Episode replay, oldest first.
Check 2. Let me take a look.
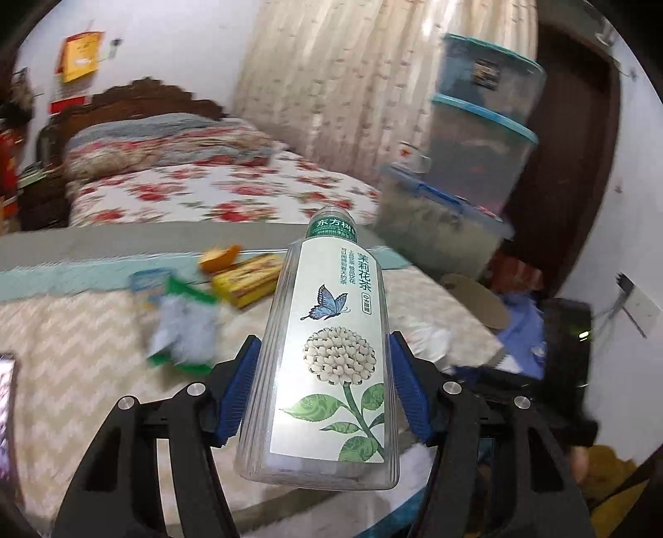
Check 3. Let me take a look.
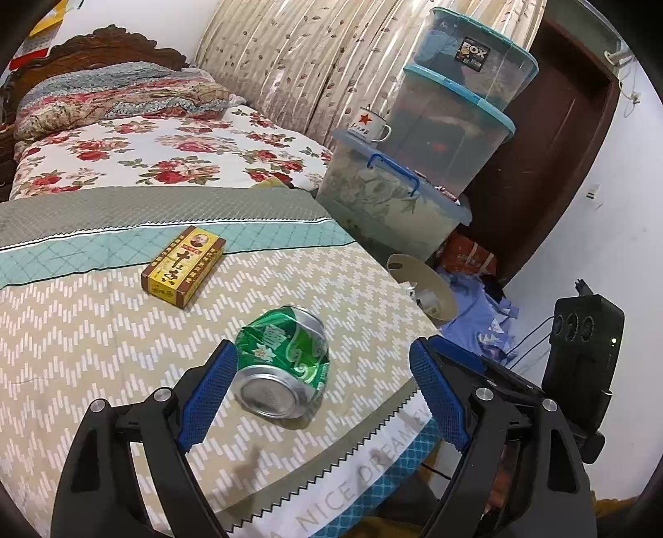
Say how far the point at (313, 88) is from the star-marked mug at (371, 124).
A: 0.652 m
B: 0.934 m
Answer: B
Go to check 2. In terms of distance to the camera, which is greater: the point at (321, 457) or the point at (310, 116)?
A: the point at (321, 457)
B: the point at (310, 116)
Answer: B
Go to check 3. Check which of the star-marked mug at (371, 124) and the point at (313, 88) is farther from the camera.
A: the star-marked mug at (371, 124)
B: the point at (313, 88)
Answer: B
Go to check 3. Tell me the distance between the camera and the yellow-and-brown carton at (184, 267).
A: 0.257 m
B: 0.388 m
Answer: A
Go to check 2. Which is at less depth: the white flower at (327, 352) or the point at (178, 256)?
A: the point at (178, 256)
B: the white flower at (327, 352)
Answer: B
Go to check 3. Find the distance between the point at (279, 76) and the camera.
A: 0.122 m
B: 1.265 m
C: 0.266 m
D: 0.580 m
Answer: B
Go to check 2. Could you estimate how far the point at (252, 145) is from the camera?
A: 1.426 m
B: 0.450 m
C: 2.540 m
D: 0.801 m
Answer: A
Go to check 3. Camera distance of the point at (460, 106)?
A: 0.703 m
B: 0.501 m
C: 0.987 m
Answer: B
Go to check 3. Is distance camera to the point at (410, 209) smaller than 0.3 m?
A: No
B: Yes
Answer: A
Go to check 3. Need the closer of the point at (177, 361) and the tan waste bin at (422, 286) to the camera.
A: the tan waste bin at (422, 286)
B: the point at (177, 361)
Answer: B
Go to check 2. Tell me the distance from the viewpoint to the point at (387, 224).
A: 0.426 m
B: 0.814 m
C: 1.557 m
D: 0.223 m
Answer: B
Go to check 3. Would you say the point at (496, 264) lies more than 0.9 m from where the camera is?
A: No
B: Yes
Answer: B
